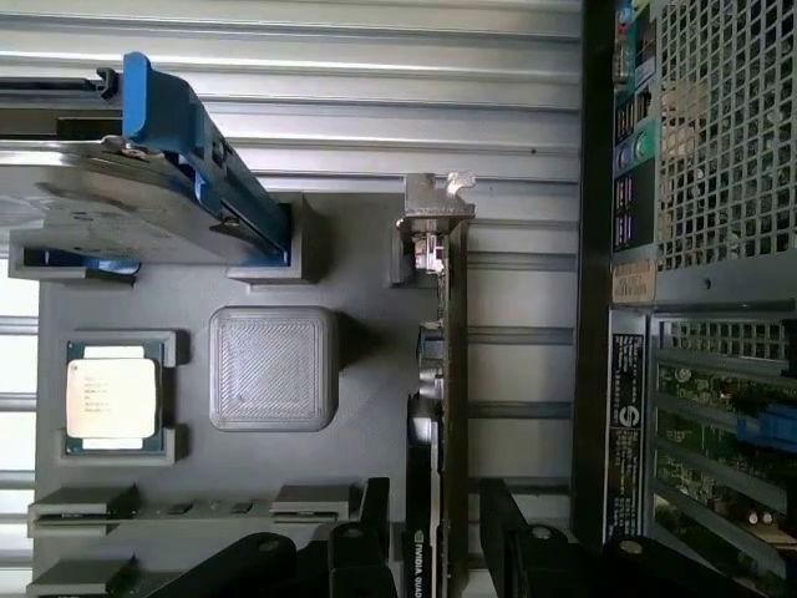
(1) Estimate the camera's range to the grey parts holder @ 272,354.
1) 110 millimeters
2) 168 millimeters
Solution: 1) 110 millimeters
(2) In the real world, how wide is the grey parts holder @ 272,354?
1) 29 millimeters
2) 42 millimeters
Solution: 1) 29 millimeters
